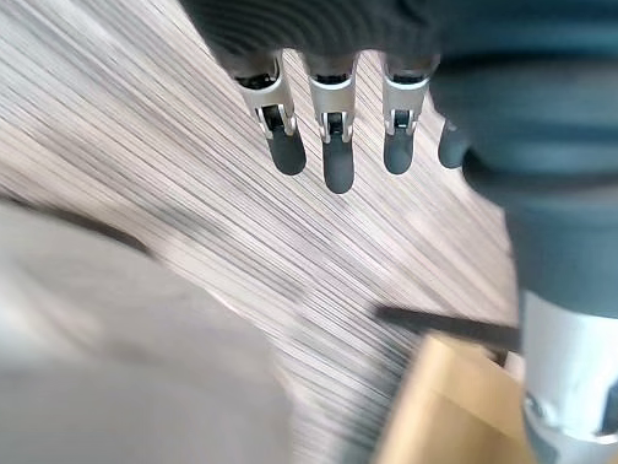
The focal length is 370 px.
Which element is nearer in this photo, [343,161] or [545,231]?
[545,231]

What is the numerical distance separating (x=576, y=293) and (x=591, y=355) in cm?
1.2

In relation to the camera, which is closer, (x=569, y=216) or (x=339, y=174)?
(x=569, y=216)

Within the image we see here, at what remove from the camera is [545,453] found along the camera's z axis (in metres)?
0.07

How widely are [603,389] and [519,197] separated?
1.43 inches

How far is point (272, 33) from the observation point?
0.07m

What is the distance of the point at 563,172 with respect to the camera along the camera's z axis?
4.5 centimetres

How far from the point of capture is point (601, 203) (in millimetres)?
43

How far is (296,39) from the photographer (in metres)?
0.07

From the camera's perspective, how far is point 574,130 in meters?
0.04

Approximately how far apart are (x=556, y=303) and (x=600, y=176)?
0.072ft

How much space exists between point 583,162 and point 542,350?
3.5cm

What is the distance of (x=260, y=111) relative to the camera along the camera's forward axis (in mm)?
130

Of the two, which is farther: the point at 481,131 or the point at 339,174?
the point at 339,174

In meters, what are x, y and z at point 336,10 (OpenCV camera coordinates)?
(0.005, -0.037, 0.063)

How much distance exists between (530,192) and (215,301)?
0.38m

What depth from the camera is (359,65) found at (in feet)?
1.70

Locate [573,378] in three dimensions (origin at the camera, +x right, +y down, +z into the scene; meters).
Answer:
(0.045, 0.025, 0.057)

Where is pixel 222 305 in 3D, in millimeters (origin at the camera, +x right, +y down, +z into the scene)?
(-89, 77, 397)

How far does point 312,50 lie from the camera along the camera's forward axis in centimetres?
7.6
